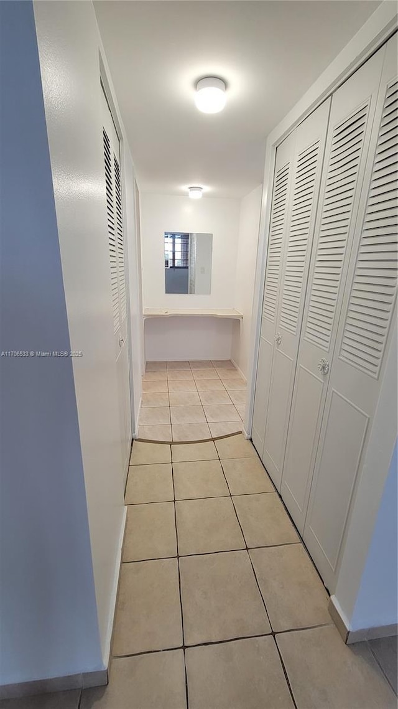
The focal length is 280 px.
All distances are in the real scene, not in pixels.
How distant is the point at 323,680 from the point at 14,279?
1671 mm

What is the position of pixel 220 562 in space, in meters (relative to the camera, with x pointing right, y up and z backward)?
(0.11, -1.06, -1.45)

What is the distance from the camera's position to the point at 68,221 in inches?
27.0

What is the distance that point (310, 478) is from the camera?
149 cm

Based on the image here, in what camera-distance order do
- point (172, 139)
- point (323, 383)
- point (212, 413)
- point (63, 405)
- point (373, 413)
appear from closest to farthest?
1. point (63, 405)
2. point (373, 413)
3. point (323, 383)
4. point (172, 139)
5. point (212, 413)

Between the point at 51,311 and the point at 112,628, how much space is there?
4.28 feet

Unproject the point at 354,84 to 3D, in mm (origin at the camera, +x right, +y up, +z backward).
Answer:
(638, 1107, -1166)

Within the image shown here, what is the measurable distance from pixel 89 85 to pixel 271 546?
2162 mm

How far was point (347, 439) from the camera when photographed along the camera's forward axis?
1.19 m

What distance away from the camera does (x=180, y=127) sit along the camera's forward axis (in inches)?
73.8

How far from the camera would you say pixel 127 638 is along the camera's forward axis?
1148mm

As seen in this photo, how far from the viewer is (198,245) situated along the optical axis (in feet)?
13.0

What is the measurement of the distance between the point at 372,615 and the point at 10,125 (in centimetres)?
193

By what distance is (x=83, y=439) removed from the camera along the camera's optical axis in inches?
31.1

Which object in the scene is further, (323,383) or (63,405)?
(323,383)

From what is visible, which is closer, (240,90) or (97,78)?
(97,78)

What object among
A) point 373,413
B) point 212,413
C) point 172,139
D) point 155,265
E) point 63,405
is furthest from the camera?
point 155,265

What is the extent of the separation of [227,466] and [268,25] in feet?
7.74

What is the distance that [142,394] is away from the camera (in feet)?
10.7

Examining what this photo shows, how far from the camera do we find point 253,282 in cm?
344

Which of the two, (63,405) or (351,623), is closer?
(63,405)

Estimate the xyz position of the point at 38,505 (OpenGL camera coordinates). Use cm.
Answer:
(-45, -42, -79)

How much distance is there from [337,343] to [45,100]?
1238 mm
